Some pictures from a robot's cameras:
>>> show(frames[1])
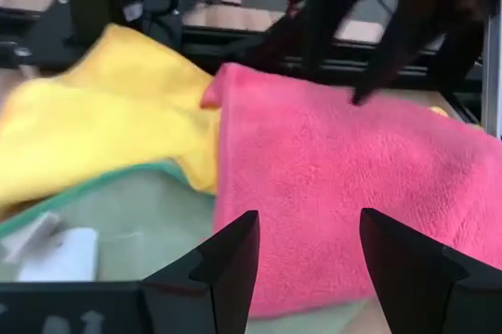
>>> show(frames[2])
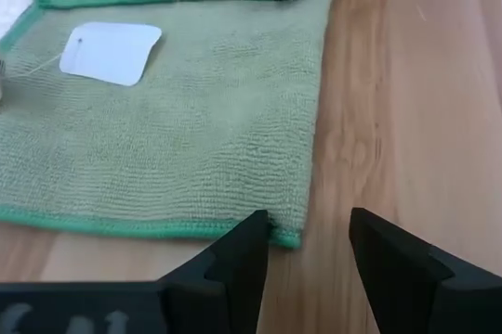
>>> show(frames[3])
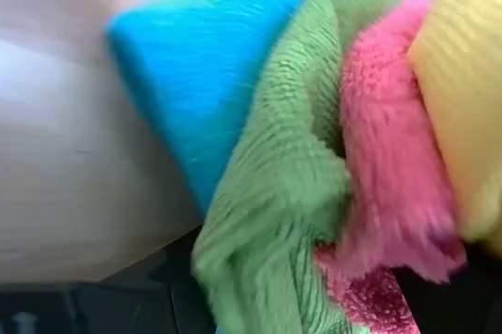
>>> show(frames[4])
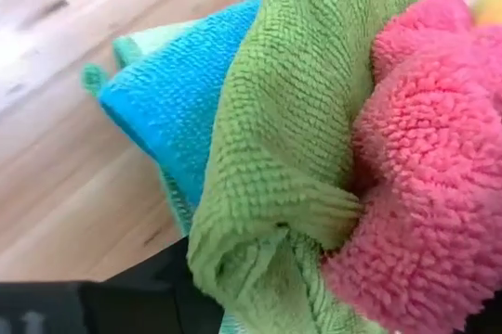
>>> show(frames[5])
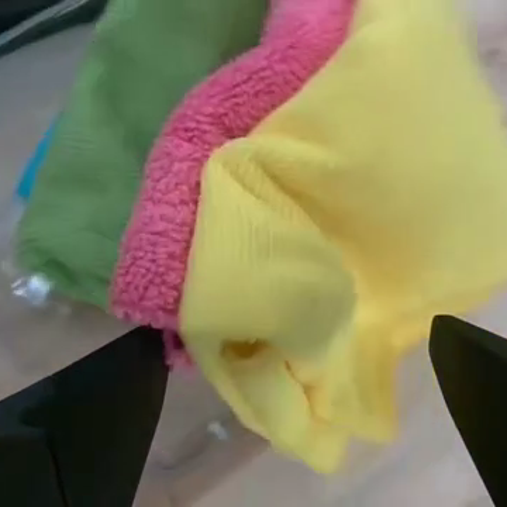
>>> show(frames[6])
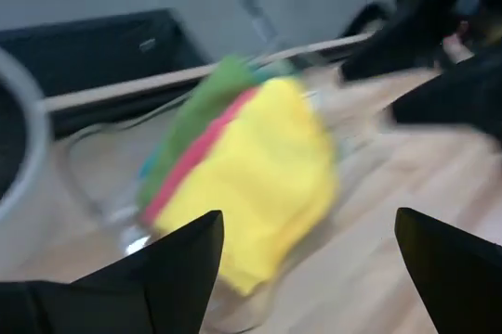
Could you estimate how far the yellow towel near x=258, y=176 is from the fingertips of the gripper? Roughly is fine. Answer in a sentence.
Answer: The yellow towel near x=258, y=176 lies roughly 0.13 metres from the fingertips.
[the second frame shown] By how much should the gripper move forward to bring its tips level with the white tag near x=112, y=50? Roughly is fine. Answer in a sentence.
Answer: The fingertips would come level with the white tag near x=112, y=50 after a forward move of 0.07 metres.
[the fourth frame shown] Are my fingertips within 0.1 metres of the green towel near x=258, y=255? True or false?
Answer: true
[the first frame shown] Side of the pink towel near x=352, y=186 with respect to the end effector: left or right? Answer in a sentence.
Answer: Horizontally, the pink towel near x=352, y=186 is offset from the gripper to the right.
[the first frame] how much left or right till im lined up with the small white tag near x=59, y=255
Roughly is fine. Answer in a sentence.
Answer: The lateral move that lines the hand up with the small white tag near x=59, y=255 is 0.12 metres to the left.
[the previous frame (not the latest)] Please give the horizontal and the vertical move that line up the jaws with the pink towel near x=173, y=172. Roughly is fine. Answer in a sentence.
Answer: Centering the claw on the pink towel near x=173, y=172 means moving it 0.03 metres to the left and 0.04 metres up.
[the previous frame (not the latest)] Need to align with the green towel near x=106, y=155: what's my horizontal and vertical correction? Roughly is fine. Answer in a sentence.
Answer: The in-plane displacement between the gripper axis and the green towel near x=106, y=155 amounts to 0.06 metres to the left and 0.04 metres up.
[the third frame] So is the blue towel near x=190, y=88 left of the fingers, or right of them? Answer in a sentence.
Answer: The side of the gripper that the blue towel near x=190, y=88 is on is the left.
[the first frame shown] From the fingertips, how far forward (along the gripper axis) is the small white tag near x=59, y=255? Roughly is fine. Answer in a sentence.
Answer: Along the tool axis, the small white tag near x=59, y=255 sits beyond the tool tip by 0.03 metres.
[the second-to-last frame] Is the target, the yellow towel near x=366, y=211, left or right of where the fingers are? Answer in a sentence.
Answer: With respect to the fingers, the yellow towel near x=366, y=211 is located on the right.
